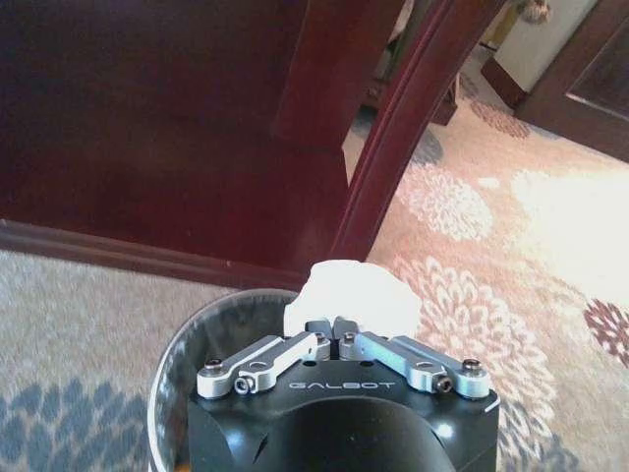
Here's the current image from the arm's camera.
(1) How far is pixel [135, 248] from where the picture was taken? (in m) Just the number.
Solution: 0.58
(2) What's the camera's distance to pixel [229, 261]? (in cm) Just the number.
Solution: 62
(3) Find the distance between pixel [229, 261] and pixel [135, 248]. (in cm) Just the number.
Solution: 14
